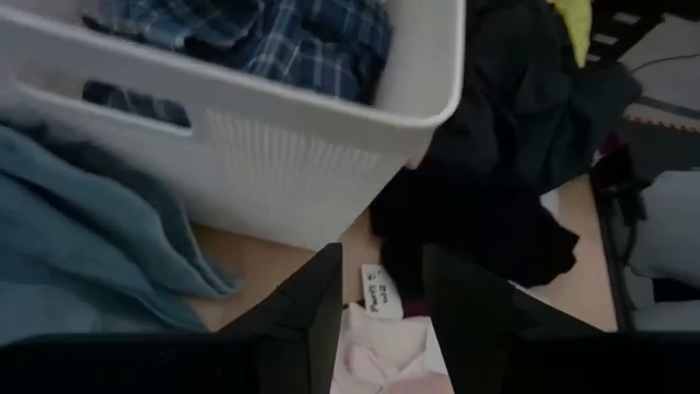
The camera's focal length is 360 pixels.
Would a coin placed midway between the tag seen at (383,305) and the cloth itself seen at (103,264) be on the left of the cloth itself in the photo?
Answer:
No
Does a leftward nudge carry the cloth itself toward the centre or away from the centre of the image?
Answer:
Away from the centre
